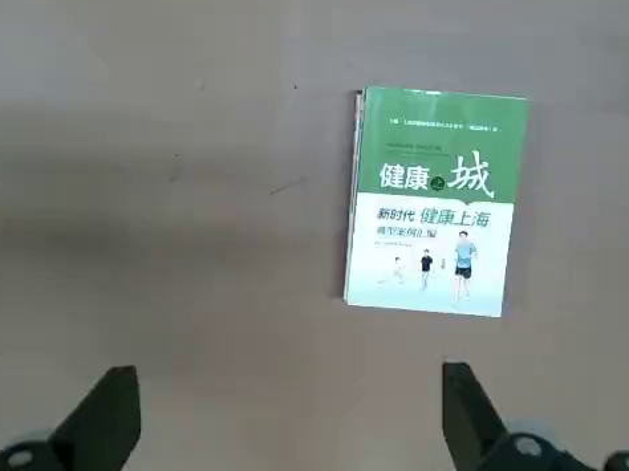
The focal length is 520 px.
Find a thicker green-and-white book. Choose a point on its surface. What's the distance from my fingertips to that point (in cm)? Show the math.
Where the fingertips would meet: pixel (294, 366), depth ≈ 15.6 cm
Thicker green-and-white book: pixel (438, 201), depth ≈ 55.5 cm
Forward = object depth − fingertip depth = 55.5 − 15.6 = 39.9 cm
Right of the fingertips ≈ 13.3 cm
Down from the fingertips ≈ -3.9 cm
Distance = √(forward² + right² + down²) = √(39.9² + 13.3² + (-3.9)²) = 42.2 cm
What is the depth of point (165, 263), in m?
0.600
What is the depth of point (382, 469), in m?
0.639
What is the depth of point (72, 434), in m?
0.107
